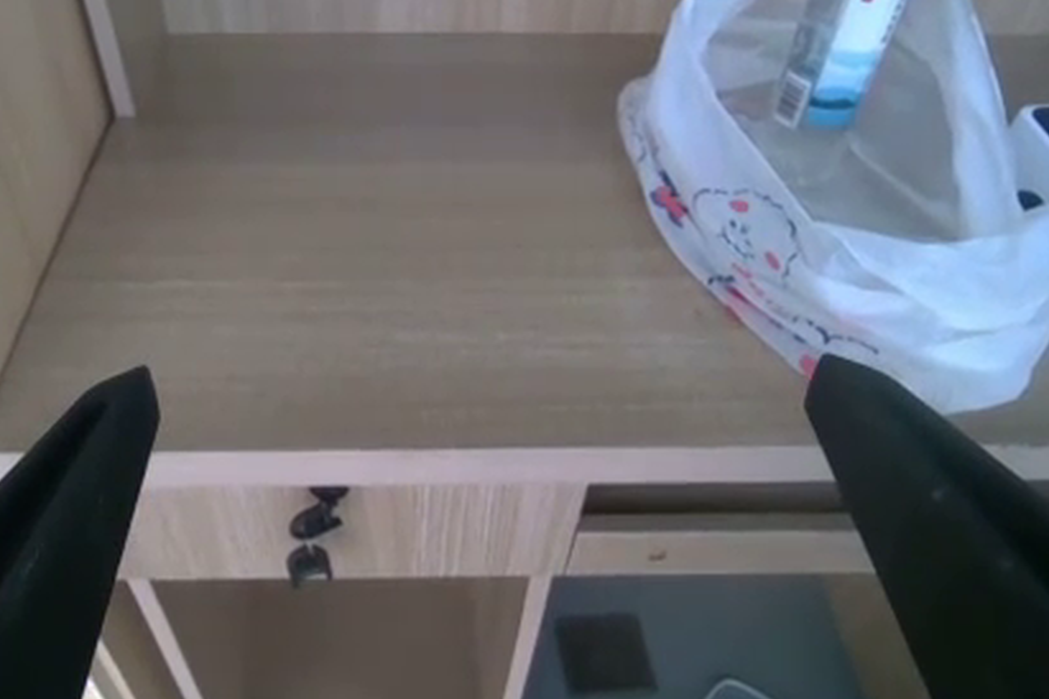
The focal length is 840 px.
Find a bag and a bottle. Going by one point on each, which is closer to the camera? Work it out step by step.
Bag: at (863, 241), depth ≈ 39.8 cm
Bottle: at (874, 11), depth ≈ 49.5 cm
Depths: 39.8 < 49.5
Closer: bag
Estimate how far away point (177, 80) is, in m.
0.663
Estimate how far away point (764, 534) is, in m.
0.516
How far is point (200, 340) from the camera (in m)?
0.474
